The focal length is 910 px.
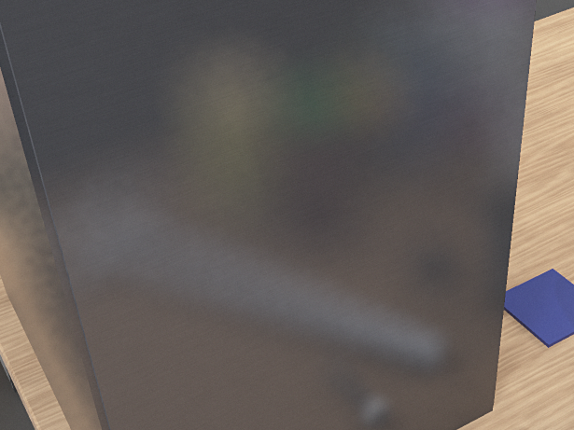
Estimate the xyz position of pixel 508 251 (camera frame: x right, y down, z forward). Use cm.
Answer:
(13.6, 2.2, 56.6)

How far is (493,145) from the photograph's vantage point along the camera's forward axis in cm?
50.7

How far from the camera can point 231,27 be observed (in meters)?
0.382

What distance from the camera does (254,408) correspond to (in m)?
0.520

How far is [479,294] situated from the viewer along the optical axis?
57.4 cm

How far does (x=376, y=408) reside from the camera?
0.582 meters

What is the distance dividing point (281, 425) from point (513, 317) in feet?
0.867

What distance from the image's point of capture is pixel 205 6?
371 mm

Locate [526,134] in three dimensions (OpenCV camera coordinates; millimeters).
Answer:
(244, -82, 933)

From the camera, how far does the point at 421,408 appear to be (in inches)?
23.93

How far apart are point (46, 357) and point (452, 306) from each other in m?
0.284

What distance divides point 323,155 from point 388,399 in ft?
0.676

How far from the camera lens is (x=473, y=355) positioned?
0.607 meters

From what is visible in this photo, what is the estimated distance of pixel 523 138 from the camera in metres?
0.928

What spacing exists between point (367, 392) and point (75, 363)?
18.7cm

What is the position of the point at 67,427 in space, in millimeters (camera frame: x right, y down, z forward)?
(-160, 155, 668)

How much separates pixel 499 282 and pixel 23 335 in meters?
0.392
